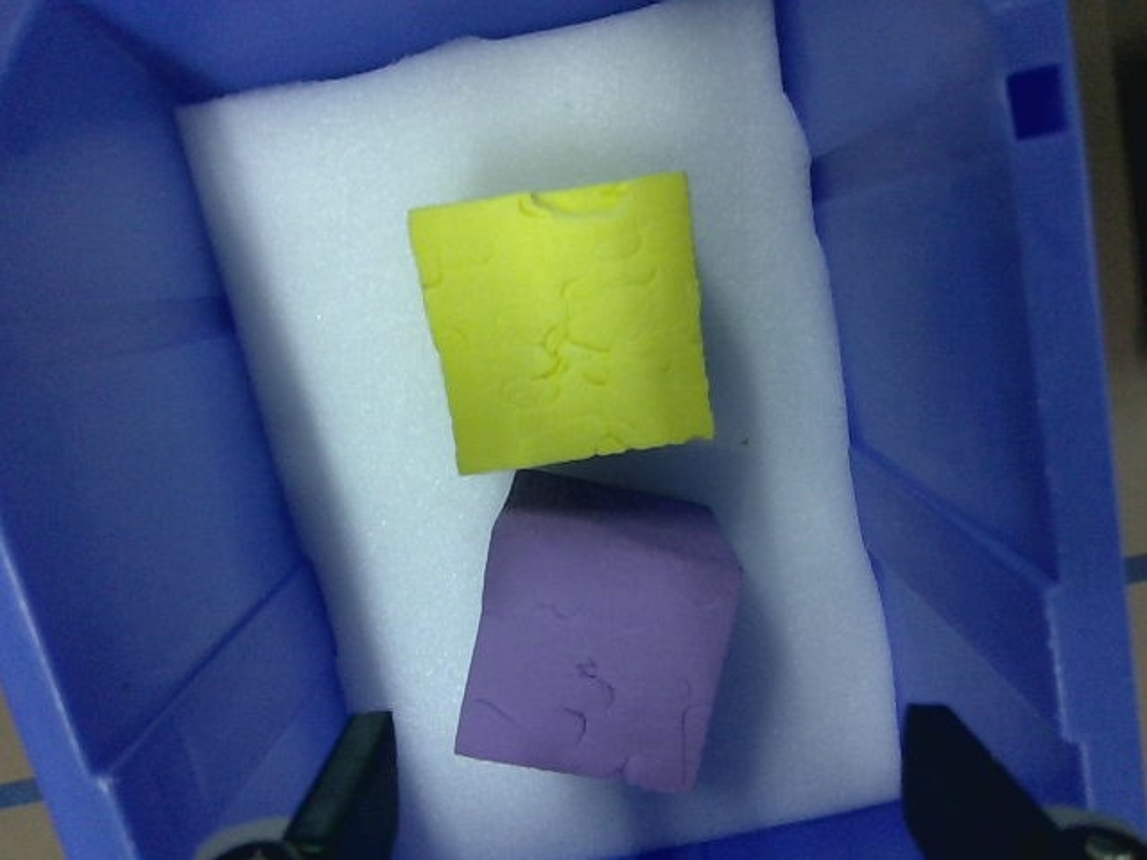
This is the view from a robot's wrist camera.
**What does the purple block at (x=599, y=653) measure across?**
5.9 cm

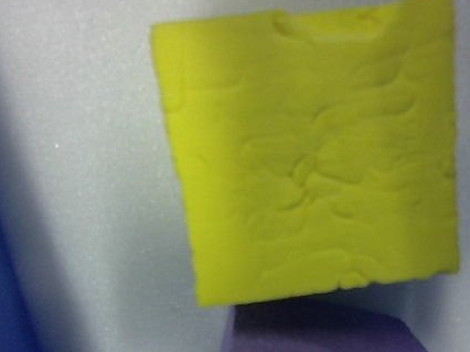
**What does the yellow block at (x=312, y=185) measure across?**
5.9 cm

